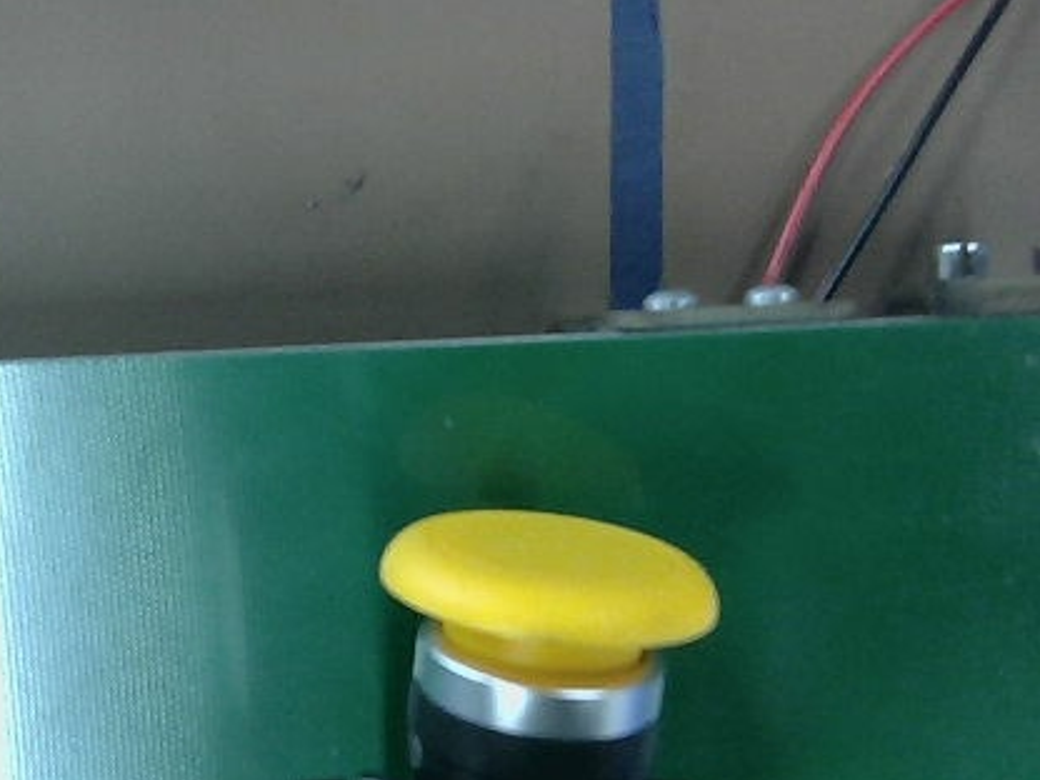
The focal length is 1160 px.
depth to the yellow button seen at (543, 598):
13.9 centimetres
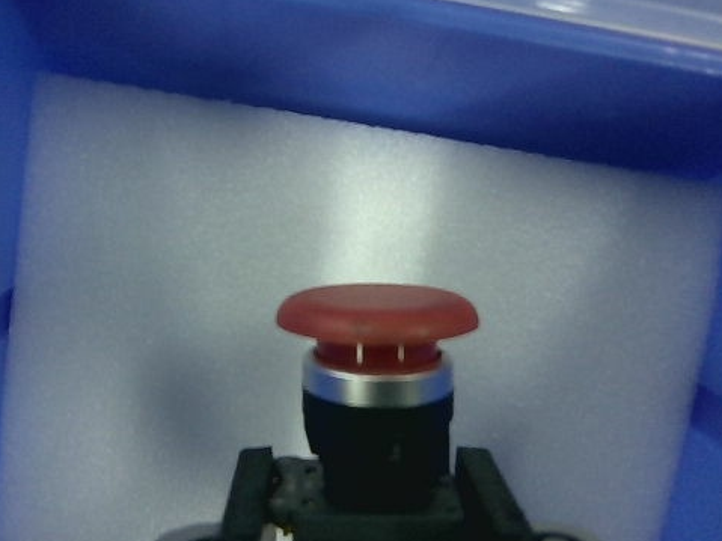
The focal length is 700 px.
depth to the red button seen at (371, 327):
13.7 centimetres
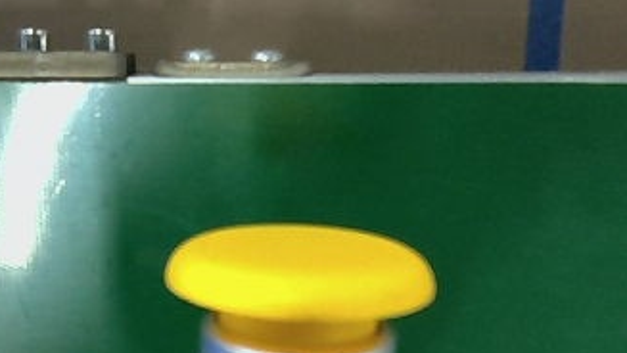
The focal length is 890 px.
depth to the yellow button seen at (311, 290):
13.7 centimetres
